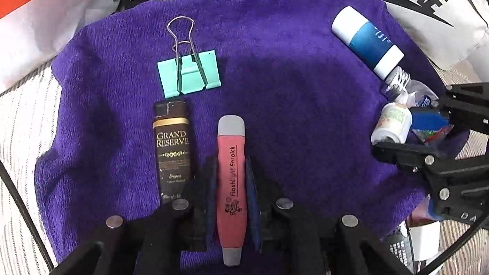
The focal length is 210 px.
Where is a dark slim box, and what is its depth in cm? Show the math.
Pixel: (173, 149)
Endpoints: (155, 152), (190, 149)
Apparent span = sqrt((190 - 155)^2 + (152 - 149)^2) = 35 px
Actual span: about 2.1 cm
Distance = focal length * actual span / apparent span = 210 * 2.1 / 35 = 12.6 cm
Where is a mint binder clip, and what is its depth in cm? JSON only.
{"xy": [190, 73], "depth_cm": 14.6}
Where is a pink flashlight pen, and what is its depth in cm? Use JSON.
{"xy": [231, 180], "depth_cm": 11.2}
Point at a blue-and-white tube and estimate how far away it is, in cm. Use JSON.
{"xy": [367, 40], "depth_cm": 16.0}
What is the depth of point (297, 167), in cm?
13.0
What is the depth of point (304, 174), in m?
0.13
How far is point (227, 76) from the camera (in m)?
0.16
